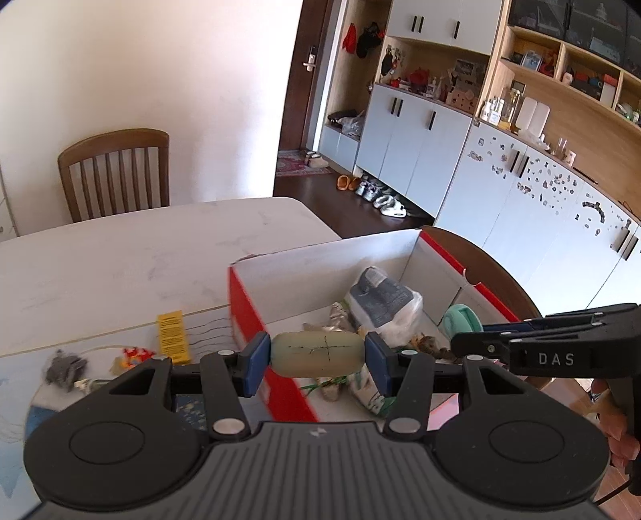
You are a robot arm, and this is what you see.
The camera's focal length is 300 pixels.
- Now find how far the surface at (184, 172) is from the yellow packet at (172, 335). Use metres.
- From the yellow packet at (172, 335) to the surface at (184, 172) it is 1.039 metres.
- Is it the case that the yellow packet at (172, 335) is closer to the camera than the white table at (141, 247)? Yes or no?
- yes
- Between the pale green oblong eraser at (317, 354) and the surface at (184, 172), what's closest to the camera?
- Between the pale green oblong eraser at (317, 354) and the surface at (184, 172), the lens is nearest to the pale green oblong eraser at (317, 354).
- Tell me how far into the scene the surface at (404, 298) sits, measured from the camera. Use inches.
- The surface at (404, 298) is at a depth of 12.6 inches.
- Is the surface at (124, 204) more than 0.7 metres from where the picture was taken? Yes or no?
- yes
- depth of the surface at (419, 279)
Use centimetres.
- Relative to the camera, the surface at (419, 279) sits at a depth of 42.9 centimetres.
